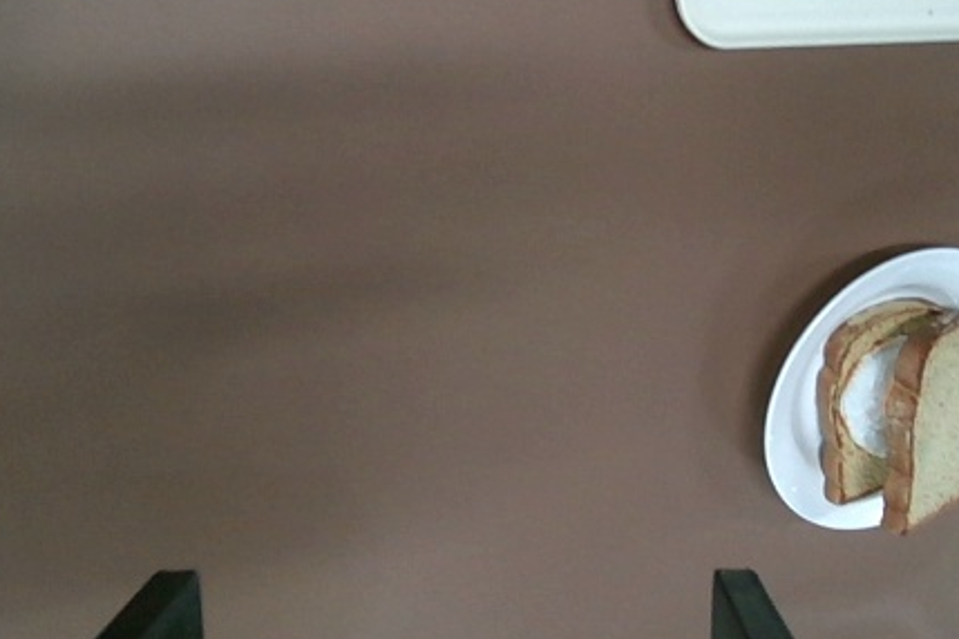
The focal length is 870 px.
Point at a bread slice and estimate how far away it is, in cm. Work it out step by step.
Location: (946, 374)
Opposite edges: (938, 511), (942, 316)
Apparent size = √((942 - 938)² + (511 - 316)²) = 195 px
Real size ≈ 13.8 cm
Distance = focal length · real size / apparent size = 870 · 13.8 / 195 = 61.6 cm
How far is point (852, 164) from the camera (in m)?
0.560
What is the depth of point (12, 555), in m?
0.469
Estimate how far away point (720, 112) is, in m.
0.514
